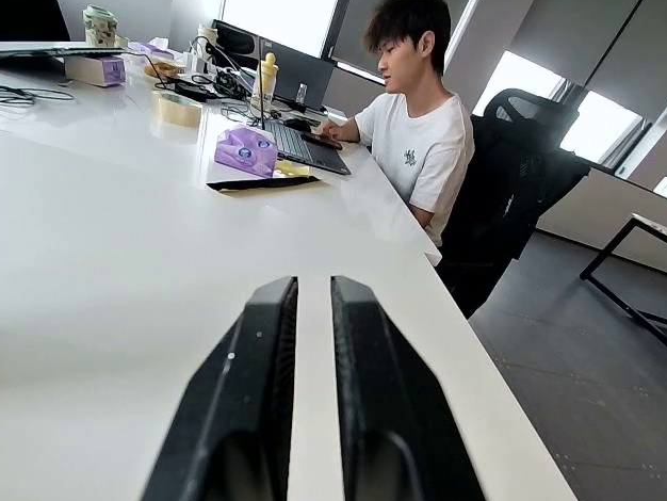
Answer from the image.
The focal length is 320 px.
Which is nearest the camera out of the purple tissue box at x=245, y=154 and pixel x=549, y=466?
pixel x=549, y=466
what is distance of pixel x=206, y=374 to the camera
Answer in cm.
6.0 cm
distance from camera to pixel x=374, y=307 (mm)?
75 mm
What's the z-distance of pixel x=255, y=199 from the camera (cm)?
48.3 cm
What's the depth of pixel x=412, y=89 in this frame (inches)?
34.6 in
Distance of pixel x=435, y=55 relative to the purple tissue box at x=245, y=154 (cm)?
61.1 cm
